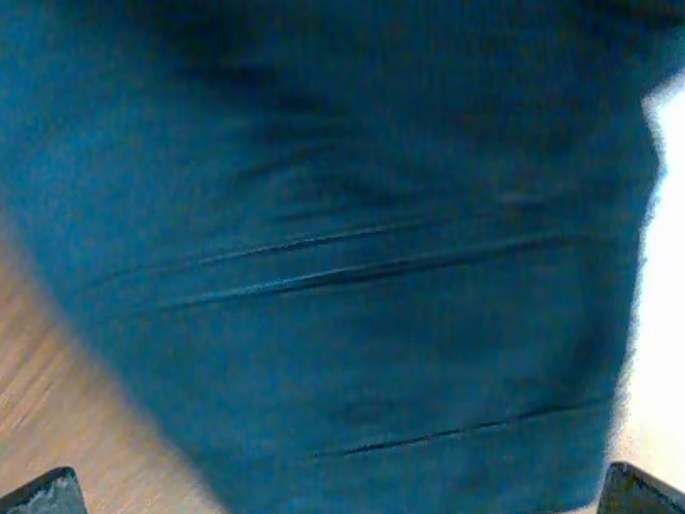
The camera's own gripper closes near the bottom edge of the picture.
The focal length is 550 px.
Q: Please estimate how far the dark garment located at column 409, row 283 lies ahead of the gripper tips along its pointing axis. I need it in cm.
A: 9.6 centimeters
Q: Is the gripper pointing at the dark garment tightly enough, meaning within 3.9 centimeters? Return a boolean.
A: True
